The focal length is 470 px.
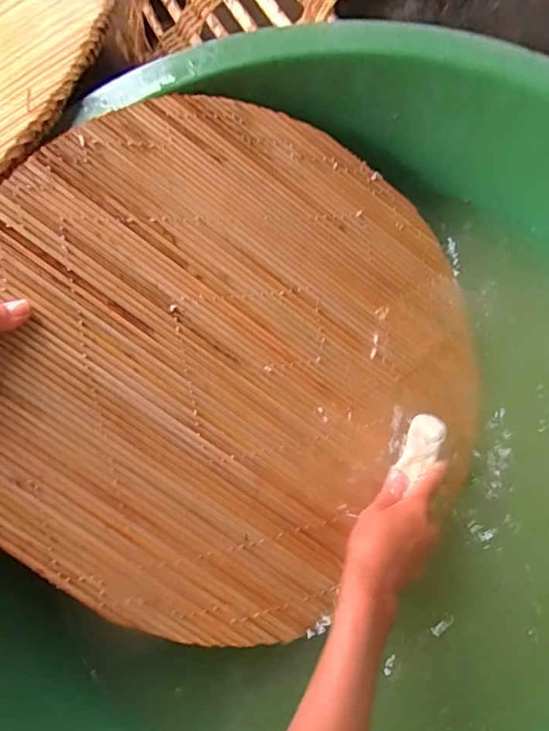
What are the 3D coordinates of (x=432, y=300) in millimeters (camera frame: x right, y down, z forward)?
(176, -66, 511)

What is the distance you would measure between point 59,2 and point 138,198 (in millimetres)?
278

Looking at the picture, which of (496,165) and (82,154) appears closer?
(82,154)

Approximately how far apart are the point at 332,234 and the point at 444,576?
353mm

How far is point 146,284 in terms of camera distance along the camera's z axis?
1.418 ft

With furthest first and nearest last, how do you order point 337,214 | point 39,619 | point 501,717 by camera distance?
point 337,214, point 39,619, point 501,717

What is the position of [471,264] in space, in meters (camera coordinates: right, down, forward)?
(0.224, -0.109, 0.524)

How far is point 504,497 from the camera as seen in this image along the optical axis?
16.85 inches

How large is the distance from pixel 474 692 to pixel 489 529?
0.472ft

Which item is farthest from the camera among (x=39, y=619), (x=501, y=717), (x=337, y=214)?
(x=337, y=214)

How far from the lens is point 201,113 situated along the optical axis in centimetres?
47.5

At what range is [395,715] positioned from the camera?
363 millimetres

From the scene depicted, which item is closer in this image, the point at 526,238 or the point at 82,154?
the point at 82,154

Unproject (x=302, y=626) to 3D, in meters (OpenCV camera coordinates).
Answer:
(0.027, 0.241, 0.401)

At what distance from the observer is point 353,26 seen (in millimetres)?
492

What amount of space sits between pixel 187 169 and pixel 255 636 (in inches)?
16.69

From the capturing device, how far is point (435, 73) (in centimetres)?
48.6

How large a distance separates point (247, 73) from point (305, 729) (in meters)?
0.552

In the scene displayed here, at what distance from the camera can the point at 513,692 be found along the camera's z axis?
359mm

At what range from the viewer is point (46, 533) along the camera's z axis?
14.53 inches

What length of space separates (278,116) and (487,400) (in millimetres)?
352

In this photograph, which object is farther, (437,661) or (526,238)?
(526,238)

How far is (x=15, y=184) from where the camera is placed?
1.376 ft
